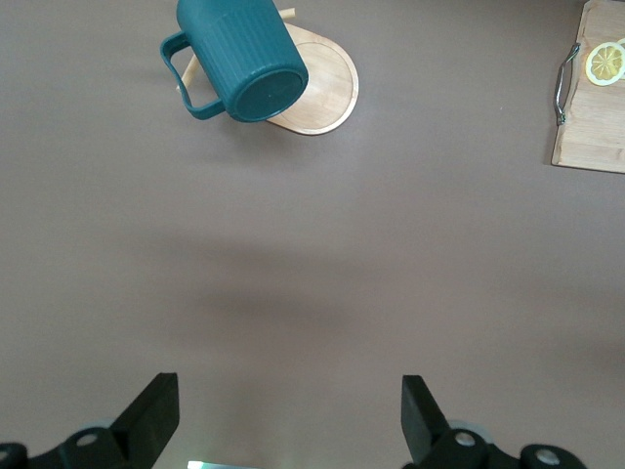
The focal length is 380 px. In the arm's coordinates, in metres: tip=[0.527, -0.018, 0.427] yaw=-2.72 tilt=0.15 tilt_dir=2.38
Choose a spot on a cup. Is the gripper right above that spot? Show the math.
Cup: pixel (239, 59)
Where the gripper would land: (292, 217)
Offset right in the picture ~ -0.034 m
Offset up in the picture ~ 0.168 m
Picture right, in the arm's axes = (cos(yaw), sin(yaw)) = (cos(-2.72), sin(-2.72)) = (-0.912, -0.409)
Picture up, in the arm's axes = (-sin(yaw), cos(yaw)) = (0.409, -0.912)
Move = offset right * picture right + offset up * picture up = -0.034 * (-0.912, -0.409) + 0.168 * (0.409, -0.912) = (0.100, -0.139) m
Target = tip + move = (0.527, -0.018) + (0.100, -0.139) = (0.627, -0.157) m
Length of the move = sqrt(0.100**2 + (-0.139)**2) = 0.171 m
Lined up (within 0.02 m)? 0.171 >= 0.02, so no
